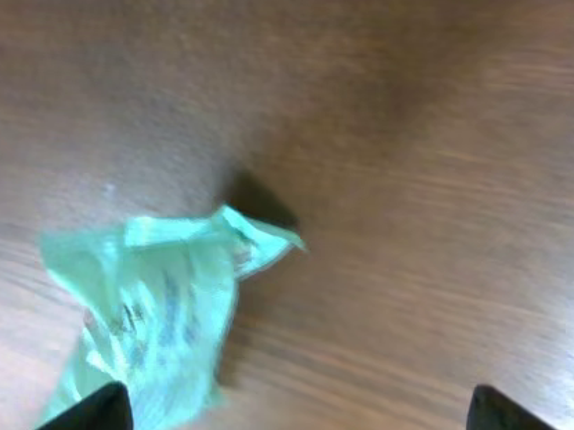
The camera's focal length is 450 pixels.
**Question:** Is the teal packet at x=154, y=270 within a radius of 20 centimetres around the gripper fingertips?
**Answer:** yes

